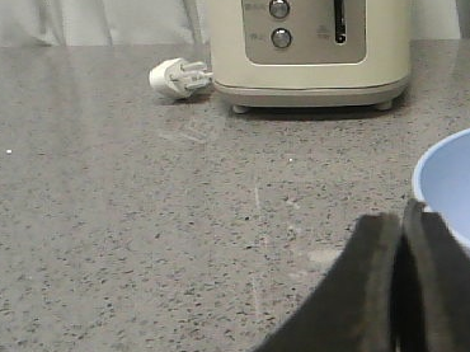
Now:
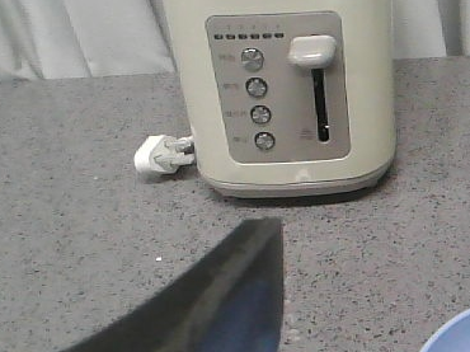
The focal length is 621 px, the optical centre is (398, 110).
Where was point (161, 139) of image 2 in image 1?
[178, 61]
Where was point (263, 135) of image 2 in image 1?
[280, 31]
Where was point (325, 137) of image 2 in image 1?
[342, 38]
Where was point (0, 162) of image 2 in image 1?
[15, 91]
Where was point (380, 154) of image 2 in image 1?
[396, 65]
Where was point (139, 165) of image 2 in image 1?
[153, 81]
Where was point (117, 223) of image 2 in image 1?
[127, 127]
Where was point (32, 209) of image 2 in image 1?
[42, 118]
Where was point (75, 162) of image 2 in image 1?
[89, 92]
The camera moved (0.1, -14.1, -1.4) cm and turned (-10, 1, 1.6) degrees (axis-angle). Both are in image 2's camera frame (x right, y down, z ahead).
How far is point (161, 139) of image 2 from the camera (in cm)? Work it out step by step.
In image 1: (178, 61)
Lens distortion: small
Corrected for the turn = (178, 61) rotated by (10, -1, -1.6) degrees = (156, -45)
Disparity in y = -45 - 139 = -184 px
Pixels from centre = -45 - 110 = -155 px
Depth = (focal length * move down - pixels from centre * move ahead) / disparity = (621 * (-14.1) - (-155) * (-1.4)) / (-184) = (-8756.1 - 217) / (-184) = -8973.1 / (-184) = 48.8 cm
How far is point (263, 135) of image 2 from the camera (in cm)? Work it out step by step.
In image 1: (280, 31)
Lens distortion: small
Corrected for the turn = (280, 31) rotated by (10, -1, -1.6) degrees = (260, -80)
Disparity in y = -80 - 135 = -215 px
Pixels from centre = -80 - 110 = -190 px
Depth = (focal length * move down - pixels from centre * move ahead) / disparity = (621 * (-14.1) - (-190) * (-1.4)) / (-215) = (-8756.1 - 266) / (-215) = -9022.1 / (-215) = 42.0 cm
